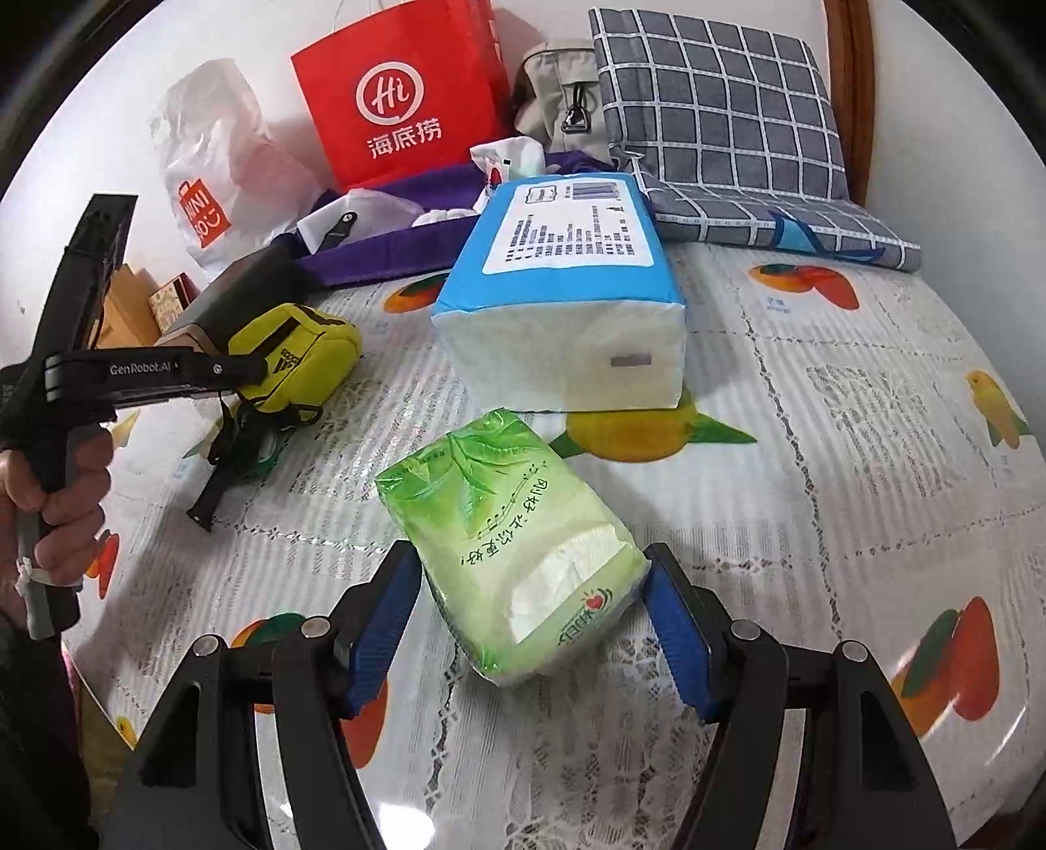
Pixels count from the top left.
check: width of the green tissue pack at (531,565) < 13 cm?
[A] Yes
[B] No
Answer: A
